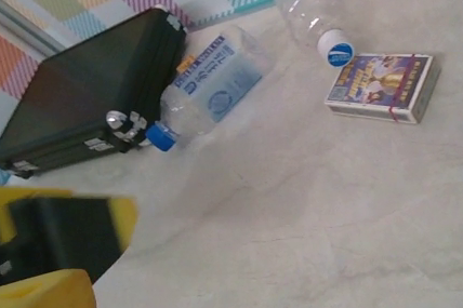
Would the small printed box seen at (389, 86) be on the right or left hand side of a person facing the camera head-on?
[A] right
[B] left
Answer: B
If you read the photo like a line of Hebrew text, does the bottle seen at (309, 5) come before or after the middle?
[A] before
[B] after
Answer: A
